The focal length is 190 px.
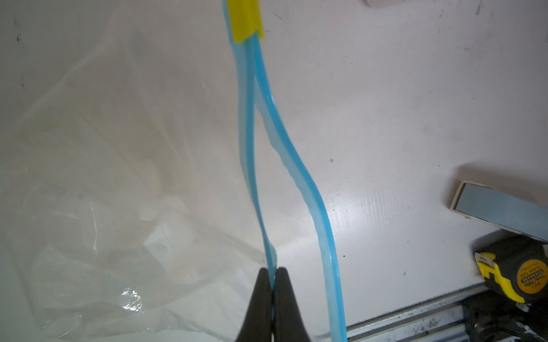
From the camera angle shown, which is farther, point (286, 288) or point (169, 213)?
point (169, 213)

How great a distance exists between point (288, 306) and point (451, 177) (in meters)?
0.291

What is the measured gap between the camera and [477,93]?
23.4 cm

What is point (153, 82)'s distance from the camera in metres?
0.210

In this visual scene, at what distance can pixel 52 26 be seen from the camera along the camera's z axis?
0.196m

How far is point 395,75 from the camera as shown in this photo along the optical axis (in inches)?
8.85

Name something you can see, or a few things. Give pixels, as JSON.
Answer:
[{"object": "zipper", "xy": [249, 133]}, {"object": "yellow slider", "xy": [245, 20]}]

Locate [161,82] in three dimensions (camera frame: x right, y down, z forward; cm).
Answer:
(-12.4, -9.1, 21.0)

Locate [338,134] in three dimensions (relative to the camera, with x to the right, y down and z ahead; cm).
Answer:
(7.8, -4.0, 23.1)

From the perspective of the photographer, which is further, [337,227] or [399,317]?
[399,317]

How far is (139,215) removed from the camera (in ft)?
0.749

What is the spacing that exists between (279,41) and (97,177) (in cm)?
25.3

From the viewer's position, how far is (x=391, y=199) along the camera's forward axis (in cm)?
24.7

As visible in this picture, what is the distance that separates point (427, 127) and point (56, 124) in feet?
1.414

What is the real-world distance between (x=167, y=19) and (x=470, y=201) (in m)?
0.395

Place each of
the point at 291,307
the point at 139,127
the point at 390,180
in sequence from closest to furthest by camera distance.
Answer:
the point at 291,307
the point at 139,127
the point at 390,180

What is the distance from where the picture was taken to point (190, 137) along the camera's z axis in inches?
8.65

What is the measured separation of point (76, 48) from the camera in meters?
0.201
